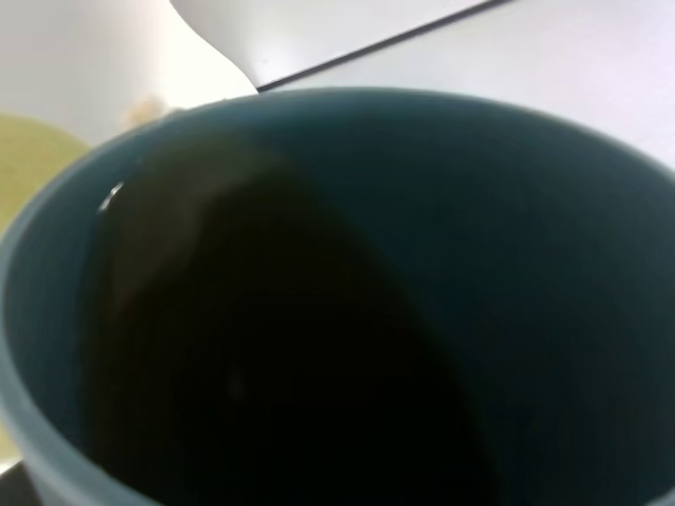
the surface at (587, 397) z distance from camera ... 113 mm
